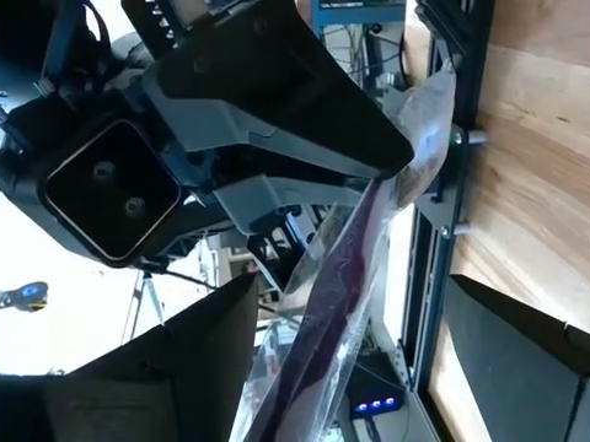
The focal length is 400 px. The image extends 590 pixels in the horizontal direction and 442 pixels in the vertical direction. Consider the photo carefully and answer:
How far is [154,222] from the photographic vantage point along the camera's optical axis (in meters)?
0.173

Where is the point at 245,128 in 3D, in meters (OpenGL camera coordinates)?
(-0.014, 0.027, -0.118)

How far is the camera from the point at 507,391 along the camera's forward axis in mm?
73

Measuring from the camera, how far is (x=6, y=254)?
346.6cm

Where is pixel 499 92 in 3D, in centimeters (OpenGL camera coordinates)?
(17.8, 11.2, -33.3)

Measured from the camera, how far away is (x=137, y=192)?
16.6 cm

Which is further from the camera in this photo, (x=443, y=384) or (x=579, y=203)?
(x=443, y=384)

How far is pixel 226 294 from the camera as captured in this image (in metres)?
0.089

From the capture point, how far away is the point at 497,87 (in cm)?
33.6

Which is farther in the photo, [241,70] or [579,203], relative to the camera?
[579,203]

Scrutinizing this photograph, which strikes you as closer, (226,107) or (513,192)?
(226,107)

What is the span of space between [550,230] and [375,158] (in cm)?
26.3

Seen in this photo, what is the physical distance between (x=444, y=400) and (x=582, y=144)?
0.436m

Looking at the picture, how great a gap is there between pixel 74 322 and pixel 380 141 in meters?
4.190

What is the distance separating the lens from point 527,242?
32.6 cm

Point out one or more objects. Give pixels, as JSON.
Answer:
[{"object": "wrapped toothbrush", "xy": [341, 295]}]

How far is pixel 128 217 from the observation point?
165mm

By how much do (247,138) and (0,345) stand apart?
4.298 metres
